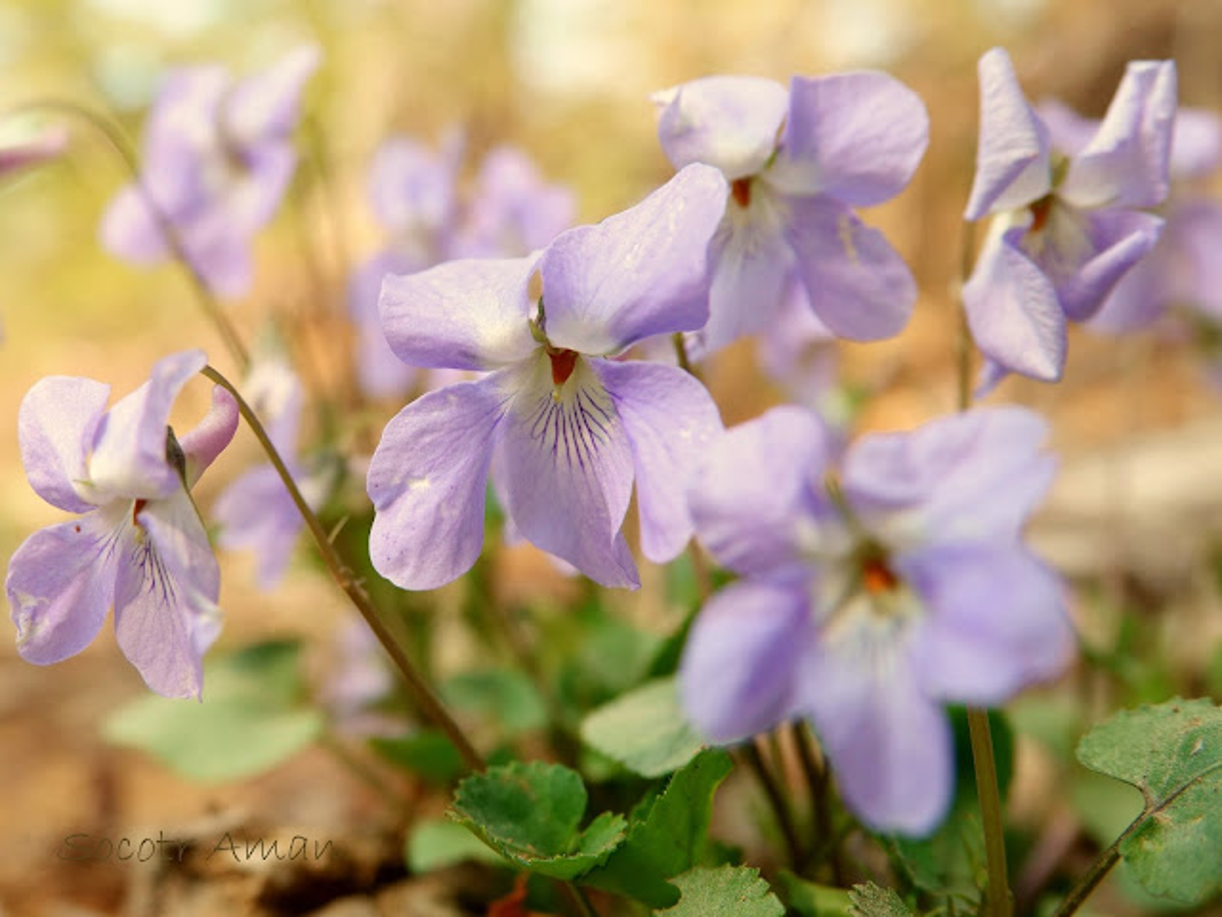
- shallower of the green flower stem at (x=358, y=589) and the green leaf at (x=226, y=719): the green flower stem
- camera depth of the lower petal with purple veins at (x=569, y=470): 9 cm
